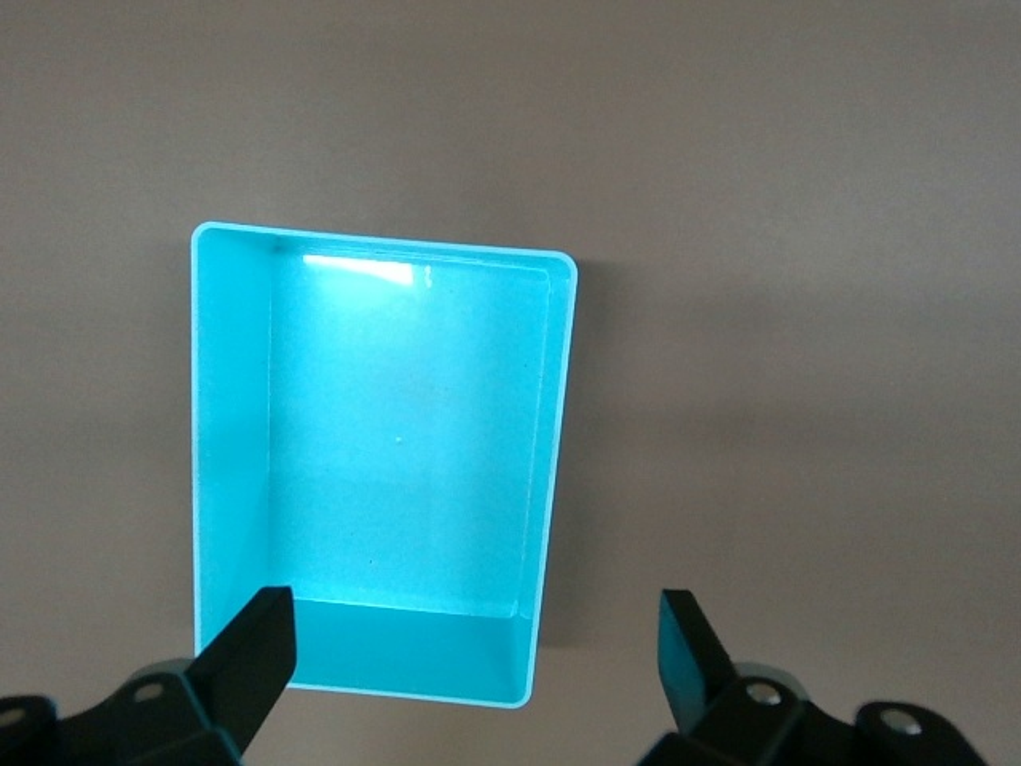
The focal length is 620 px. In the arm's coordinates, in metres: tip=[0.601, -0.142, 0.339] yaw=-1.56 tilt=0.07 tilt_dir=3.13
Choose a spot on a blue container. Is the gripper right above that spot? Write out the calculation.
Blue container: pixel (377, 379)
Where the gripper would land: (503, 401)
Offset right in the image: about -0.101 m
Offset up in the image: about 0.020 m
Image right, in the arm's axes = (cos(yaw), sin(yaw)) = (cos(-1.56), sin(-1.56)) = (0.011, -1.000)
Image up, in the arm's axes = (-sin(yaw), cos(yaw)) = (1.000, 0.011)
Move = offset right * image right + offset up * image up = -0.101 * (0.011, -1.000) + 0.020 * (1.000, 0.011) = (0.019, 0.101) m
Goal = tip + move = (0.601, -0.142) + (0.019, 0.101) = (0.620, -0.041) m
Length of the move = sqrt(0.019^2 + 0.101^2) = 0.103 m
Lined up (within 0.02 m)? 0.103 >= 0.02, so no
